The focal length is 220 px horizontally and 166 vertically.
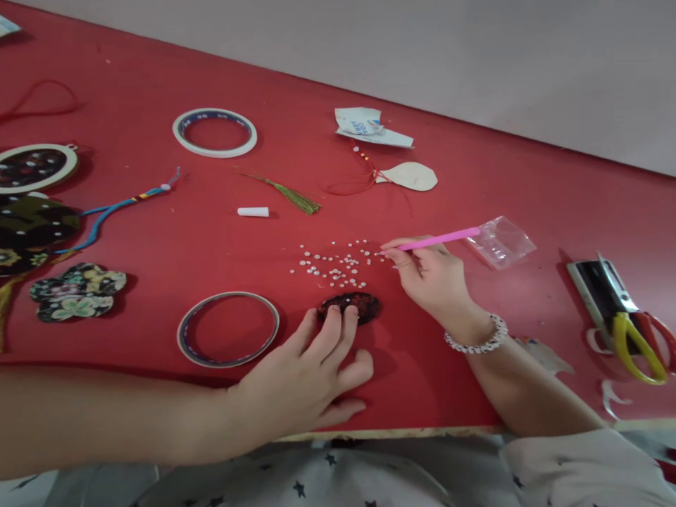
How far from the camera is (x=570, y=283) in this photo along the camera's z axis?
0.340 m

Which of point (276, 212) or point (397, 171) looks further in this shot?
point (397, 171)

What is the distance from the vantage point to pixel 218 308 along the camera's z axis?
0.209 metres

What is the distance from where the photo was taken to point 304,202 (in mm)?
267

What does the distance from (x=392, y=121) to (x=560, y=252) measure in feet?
1.278

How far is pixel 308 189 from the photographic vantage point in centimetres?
27.6

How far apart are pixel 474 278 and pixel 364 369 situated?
0.216 meters

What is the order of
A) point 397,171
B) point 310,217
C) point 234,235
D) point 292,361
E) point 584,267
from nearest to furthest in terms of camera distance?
1. point 292,361
2. point 234,235
3. point 310,217
4. point 397,171
5. point 584,267

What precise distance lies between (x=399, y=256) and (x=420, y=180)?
185 millimetres

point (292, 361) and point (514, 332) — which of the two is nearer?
point (292, 361)

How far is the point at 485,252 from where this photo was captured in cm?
31.4

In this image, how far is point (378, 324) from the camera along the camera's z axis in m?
0.245

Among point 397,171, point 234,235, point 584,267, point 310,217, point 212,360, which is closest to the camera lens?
point 212,360

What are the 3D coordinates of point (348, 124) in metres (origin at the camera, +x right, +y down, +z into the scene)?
(0.015, -0.254, 0.328)

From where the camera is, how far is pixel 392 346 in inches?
9.48

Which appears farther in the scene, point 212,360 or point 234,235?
point 234,235

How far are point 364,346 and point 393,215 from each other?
0.212 meters

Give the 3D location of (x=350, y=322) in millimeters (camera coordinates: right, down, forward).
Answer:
(12, 88, 214)

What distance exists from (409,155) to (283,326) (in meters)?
0.361

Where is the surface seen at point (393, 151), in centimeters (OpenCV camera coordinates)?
(8.3, -20.6, 33.7)

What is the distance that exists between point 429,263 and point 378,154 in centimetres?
23.9

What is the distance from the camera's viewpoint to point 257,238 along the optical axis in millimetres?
244

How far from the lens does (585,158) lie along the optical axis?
0.463 meters
